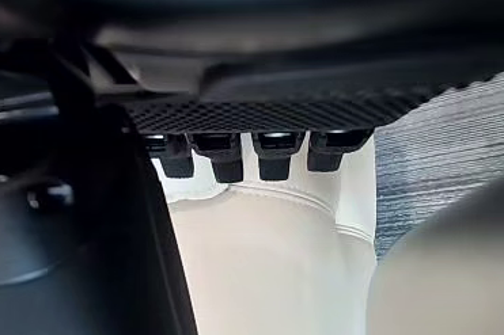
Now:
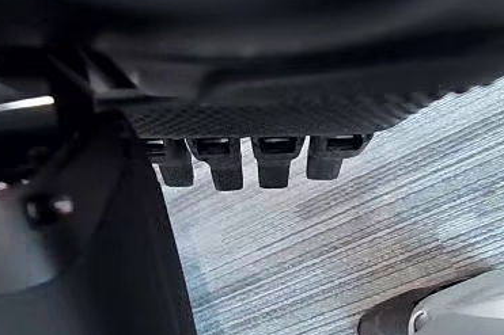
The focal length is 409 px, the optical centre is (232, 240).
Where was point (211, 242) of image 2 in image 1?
[431, 131]
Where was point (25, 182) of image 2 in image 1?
on the gripper
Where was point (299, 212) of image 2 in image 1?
out of view
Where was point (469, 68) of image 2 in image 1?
on the gripper
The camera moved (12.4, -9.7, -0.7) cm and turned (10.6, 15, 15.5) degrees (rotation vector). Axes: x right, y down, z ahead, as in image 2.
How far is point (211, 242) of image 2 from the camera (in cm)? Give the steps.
Same point in image 1: (431, 131)
Lens distortion: small
Without the rotation = (431, 131) rotated by (-10.6, -15, -15.5) degrees = (285, 184)
Shift in x = 285 - 211 = 74 px
Pixels from centre = 285 - 232 = 53 px
Depth = (focal length * move right - pixels from centre * move ahead) / shift = (409 * 12.4 - 53 * (-0.7)) / 74 = (5071.6 - (-37.1)) / 74 = 5108.7 / 74 = 69.0 cm
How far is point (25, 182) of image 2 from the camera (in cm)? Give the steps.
Same point in image 1: it moves with the camera, so can't triangulate
Estimated depth: about 4.5 cm
